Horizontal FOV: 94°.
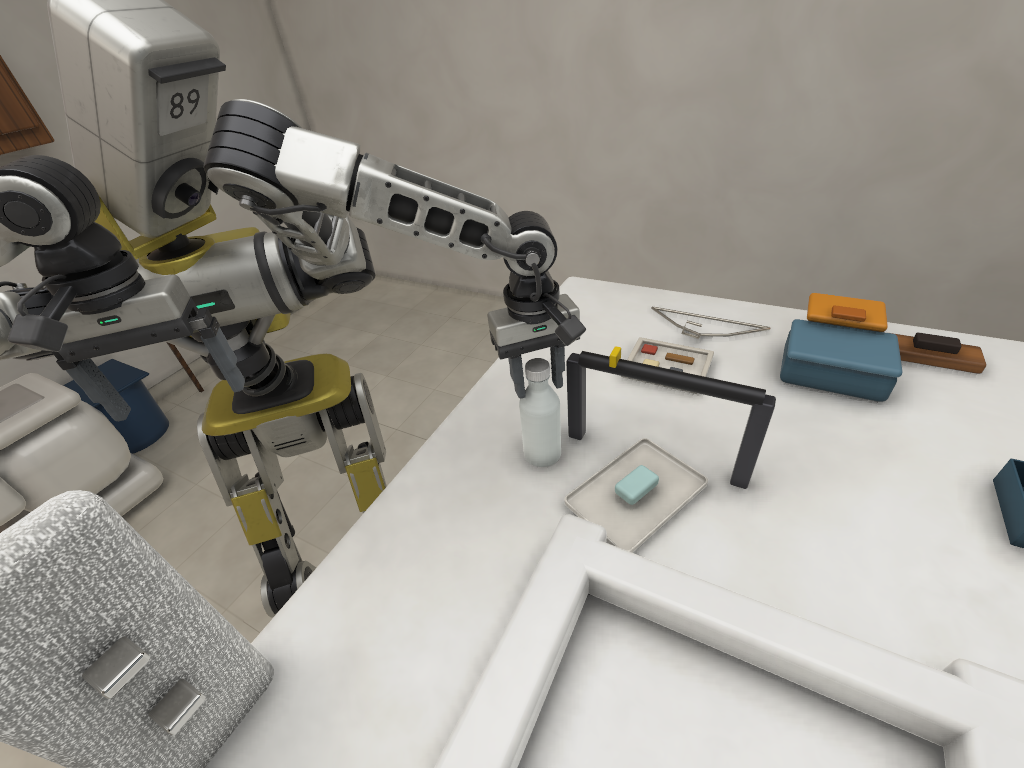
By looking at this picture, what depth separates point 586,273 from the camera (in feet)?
8.638

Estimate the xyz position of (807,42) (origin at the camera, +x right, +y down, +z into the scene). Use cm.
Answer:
(103.1, -119.2, 167.0)

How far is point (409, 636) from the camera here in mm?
567

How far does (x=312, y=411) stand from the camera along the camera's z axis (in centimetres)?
96.1

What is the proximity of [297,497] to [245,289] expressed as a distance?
55.78 inches

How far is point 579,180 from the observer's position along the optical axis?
2340 millimetres

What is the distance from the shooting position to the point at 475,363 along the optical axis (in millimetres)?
2492

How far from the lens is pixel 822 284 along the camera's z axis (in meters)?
2.110

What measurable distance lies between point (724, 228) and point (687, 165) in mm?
327

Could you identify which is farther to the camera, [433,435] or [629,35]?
[629,35]

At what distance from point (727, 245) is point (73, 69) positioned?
2.254 m

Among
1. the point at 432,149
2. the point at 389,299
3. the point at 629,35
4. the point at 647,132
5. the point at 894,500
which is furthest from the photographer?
the point at 389,299

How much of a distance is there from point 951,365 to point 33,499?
8.422 ft

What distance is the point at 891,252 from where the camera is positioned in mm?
1921

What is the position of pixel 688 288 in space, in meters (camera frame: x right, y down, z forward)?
(0.889, -0.481, 2.410)

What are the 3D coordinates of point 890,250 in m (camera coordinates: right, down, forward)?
(1.518, -0.535, 1.919)

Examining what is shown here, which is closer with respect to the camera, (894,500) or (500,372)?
(894,500)

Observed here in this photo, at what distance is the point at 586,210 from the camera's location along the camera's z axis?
241.5 cm

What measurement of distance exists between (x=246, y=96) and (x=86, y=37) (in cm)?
259.9

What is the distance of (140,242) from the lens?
0.654m

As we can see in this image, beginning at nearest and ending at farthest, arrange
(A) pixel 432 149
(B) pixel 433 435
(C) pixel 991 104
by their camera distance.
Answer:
(B) pixel 433 435 → (C) pixel 991 104 → (A) pixel 432 149

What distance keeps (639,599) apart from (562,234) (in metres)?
2.294

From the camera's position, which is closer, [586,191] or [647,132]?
[647,132]
